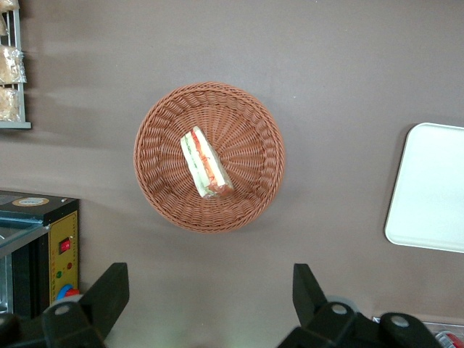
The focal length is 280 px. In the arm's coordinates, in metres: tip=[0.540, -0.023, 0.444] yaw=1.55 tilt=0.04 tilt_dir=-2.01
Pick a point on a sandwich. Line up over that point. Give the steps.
Sandwich: pixel (212, 180)
Going straight down, the gripper lands at: (233, 171)
Gap right in the image: about -0.034 m
Gap up in the image: about -0.002 m
Image right, in the arm's axes = (cos(yaw), sin(yaw)) = (cos(1.55), sin(1.55)) = (0.021, 1.000)
Image up, in the arm's axes = (-sin(yaw), cos(yaw)) = (-1.000, 0.021)
Move = gap right * image right + gap up * image up = -0.034 * (0.021, 1.000) + (-0.002) * (-1.000, 0.021) = (0.001, -0.034) m
Goal = tip + move = (0.540, -0.023) + (0.001, -0.034) = (0.541, -0.057) m
Distance to move = sqrt(0.001^2 + (-0.034)^2) = 0.034 m
Lined up before the move (within 0.02 m)? 0.034 >= 0.02, so no
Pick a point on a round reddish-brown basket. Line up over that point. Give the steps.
Round reddish-brown basket: pixel (239, 127)
Going straight down, the gripper lands at: (233, 171)
Gap right in the image: about 0.012 m
Gap up in the image: about 0.091 m
Image right, in the arm's axes = (cos(yaw), sin(yaw)) = (cos(1.55), sin(1.55)) = (0.021, 1.000)
Image up, in the arm's axes = (-sin(yaw), cos(yaw)) = (-1.000, 0.021)
Move = gap right * image right + gap up * image up = 0.012 * (0.021, 1.000) + 0.091 * (-1.000, 0.021) = (-0.091, 0.014) m
Goal = tip + move = (0.540, -0.023) + (-0.091, 0.014) = (0.449, -0.009) m
Distance to move = sqrt((-0.091)^2 + 0.014^2) = 0.092 m
Lined up before the move (within 0.02 m)? 0.092 >= 0.02, so no
